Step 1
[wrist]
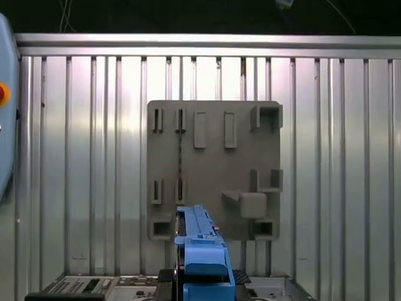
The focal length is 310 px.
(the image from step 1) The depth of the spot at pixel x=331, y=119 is 511 millimetres.
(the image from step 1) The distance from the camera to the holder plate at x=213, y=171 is 479 millimetres.
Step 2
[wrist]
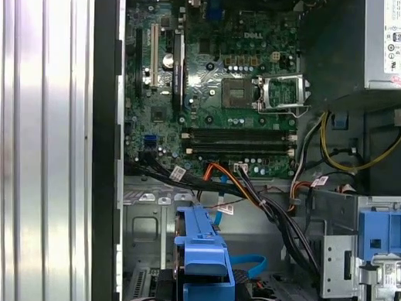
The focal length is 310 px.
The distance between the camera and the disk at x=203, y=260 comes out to 125 millimetres.
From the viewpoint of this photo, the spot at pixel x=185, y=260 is 127 millimetres away.
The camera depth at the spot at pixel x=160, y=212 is 436 millimetres.
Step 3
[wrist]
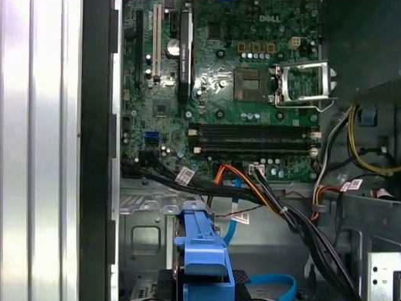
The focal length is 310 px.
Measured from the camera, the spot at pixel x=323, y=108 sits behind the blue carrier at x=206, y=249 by 268 millimetres.
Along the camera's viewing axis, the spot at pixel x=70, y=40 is 386 millimetres out.
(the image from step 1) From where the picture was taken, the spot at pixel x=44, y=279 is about 459 millimetres away.
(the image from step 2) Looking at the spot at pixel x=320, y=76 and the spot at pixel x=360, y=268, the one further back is the spot at pixel x=320, y=76.
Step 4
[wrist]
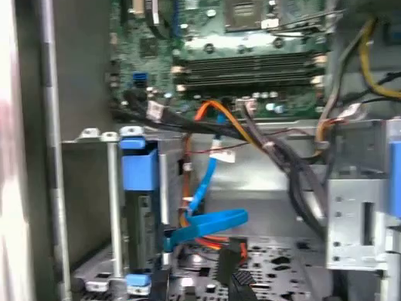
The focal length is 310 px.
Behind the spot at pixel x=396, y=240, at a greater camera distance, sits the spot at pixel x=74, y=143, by 41 millimetres.
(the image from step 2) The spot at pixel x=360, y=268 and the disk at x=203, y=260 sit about 241 millimetres from each other.
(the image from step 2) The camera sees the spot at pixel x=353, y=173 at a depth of 407 millimetres.
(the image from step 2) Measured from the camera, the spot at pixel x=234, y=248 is 451 millimetres away.
